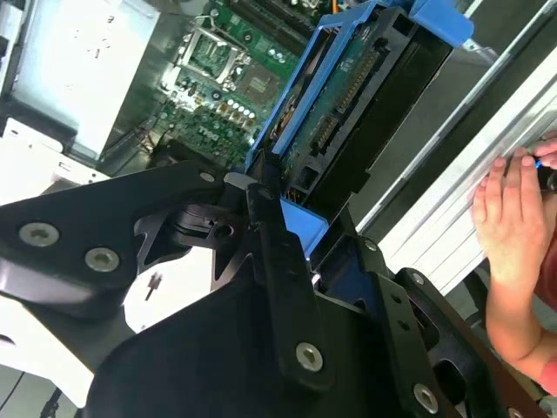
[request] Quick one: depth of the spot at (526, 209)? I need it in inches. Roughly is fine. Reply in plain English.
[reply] That's 18 inches.
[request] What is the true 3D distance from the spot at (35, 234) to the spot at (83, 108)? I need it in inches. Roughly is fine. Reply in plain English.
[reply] Close to 10 inches.
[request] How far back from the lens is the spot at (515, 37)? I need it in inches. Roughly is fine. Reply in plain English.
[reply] The spot at (515, 37) sits about 10 inches away.
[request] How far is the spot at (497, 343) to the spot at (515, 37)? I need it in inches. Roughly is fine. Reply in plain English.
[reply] Roughly 23 inches in a straight line.
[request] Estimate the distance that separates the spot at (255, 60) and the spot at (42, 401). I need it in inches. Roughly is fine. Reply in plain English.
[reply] I'd say 54 inches.
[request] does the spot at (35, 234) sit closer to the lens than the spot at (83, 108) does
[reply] Yes.
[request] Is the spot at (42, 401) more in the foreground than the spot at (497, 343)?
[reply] No.
